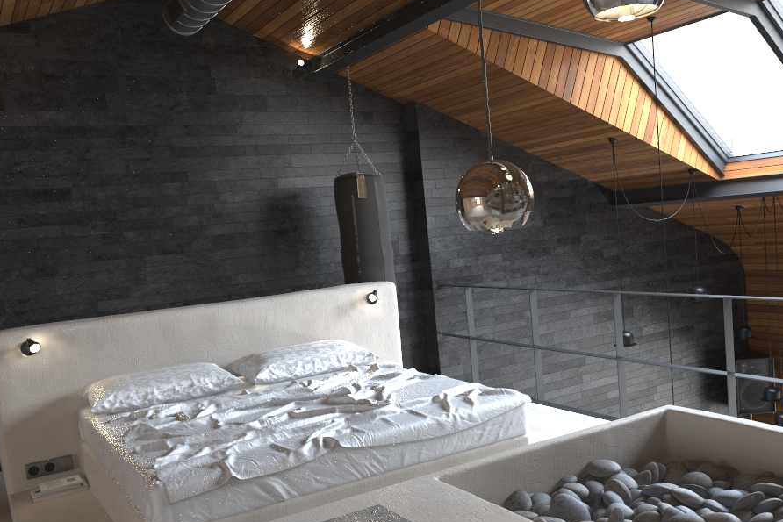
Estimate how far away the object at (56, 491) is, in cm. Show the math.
Opposite edges: (30, 495), (85, 482)
Actual size ≈ 31.1 cm
Size in pixels = √((85 - 30)² + (495 - 482)²) = 57 px
Focal length ≈ 780 px
Depth = focal length · actual size / size in pixels = 780 · 31.1 / 57 = 425.6 cm
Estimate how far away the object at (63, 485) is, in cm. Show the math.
Opposite edges: (39, 489), (82, 479)
Actual size ≈ 24.4 cm
Size in pixels = √((82 - 39)² + (489 - 479)²) = 44 px
Depth = focal length · actual size / size in pixels = 780 · 24.4 / 44 = 432.5 cm
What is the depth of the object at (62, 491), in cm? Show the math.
Opposite edges: (32, 497), (87, 487)
Actual size ≈ 31.1 cm
Size in pixels = √((87 - 32)² + (497 - 487)²) = 56 px
Depth = focal length · actual size / size in pixels = 780 · 31.1 / 56 = 433.2 cm
